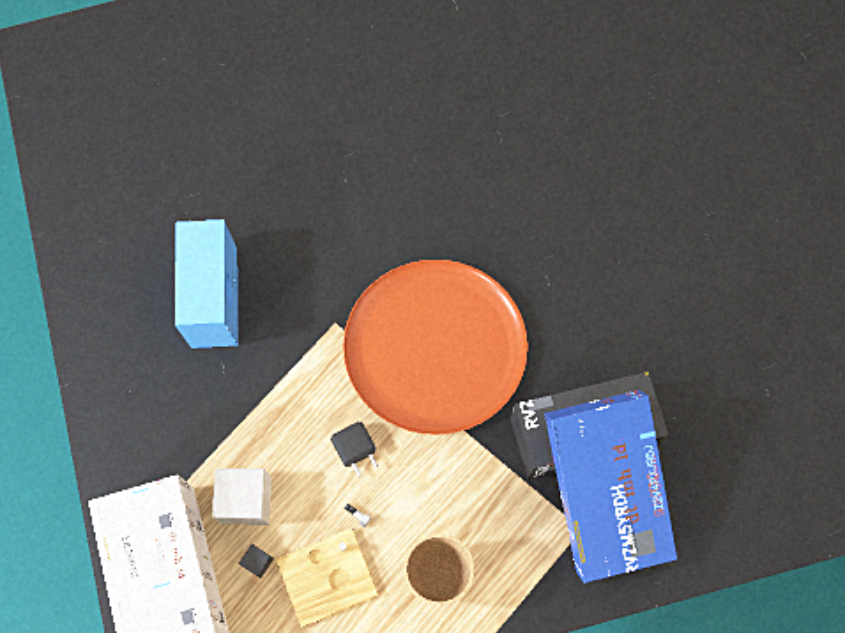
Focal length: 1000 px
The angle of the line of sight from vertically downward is 20 deg.
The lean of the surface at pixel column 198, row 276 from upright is 90 deg.
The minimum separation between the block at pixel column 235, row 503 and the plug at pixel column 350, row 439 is 7.0 centimeters.
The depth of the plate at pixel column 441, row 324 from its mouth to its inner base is 1.0 centimeters.
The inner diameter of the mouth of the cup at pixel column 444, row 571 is 5.9 centimeters.
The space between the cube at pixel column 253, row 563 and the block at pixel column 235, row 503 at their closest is 2.1 centimeters.
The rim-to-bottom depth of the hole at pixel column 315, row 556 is 0.6 centimeters.
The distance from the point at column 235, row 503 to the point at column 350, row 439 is 13.1 centimeters.
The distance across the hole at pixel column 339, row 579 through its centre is 2.2 centimeters.
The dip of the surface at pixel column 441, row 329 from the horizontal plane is 0 deg.
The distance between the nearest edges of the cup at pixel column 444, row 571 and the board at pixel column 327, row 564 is 3.7 centimeters.
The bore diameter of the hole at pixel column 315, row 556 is 1.5 centimeters.
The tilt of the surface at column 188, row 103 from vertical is 90 deg.
